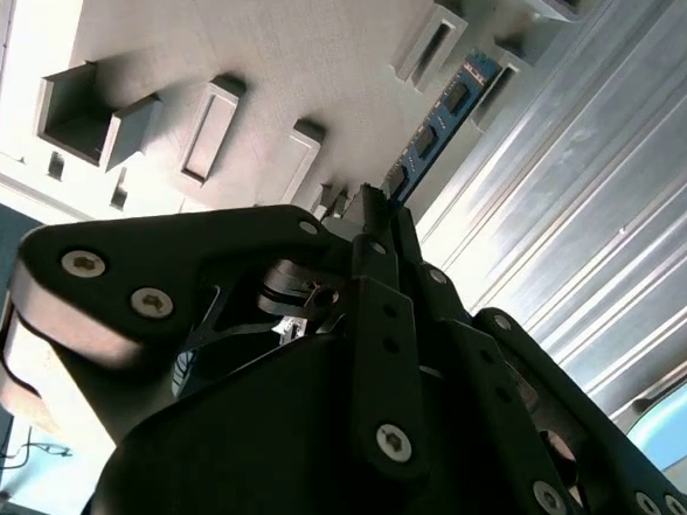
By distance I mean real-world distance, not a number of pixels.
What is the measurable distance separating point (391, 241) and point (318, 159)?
0.14 meters

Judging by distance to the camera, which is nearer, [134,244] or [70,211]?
[134,244]

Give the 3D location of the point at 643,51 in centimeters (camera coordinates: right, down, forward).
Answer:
(14.7, -10.1, 22.3)

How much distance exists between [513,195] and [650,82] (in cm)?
8.6

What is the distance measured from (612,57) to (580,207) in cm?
8.2

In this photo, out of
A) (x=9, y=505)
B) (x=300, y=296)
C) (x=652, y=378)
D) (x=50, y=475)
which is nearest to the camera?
(x=300, y=296)

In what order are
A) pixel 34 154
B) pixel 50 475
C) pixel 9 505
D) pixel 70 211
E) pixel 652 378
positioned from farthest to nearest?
1. pixel 9 505
2. pixel 50 475
3. pixel 652 378
4. pixel 70 211
5. pixel 34 154

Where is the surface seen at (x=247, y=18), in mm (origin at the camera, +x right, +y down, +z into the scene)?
(-47, -116, 222)

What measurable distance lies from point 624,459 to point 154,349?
0.303 ft

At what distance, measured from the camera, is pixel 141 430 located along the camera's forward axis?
0.06 m

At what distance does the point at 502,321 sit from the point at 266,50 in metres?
0.18

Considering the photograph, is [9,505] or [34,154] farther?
[9,505]

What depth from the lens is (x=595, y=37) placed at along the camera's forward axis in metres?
0.22

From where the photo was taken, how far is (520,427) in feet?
0.26

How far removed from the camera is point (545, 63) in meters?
0.23

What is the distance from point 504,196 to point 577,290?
0.09m

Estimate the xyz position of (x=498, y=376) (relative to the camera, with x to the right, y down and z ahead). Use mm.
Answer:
(30, 23, 90)

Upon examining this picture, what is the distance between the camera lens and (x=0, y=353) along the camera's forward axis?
0.09m

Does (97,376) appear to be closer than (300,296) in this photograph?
Yes

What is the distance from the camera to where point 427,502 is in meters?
0.07

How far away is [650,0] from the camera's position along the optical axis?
0.21 metres

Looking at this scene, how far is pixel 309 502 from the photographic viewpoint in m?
0.06

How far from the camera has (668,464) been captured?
0.32m
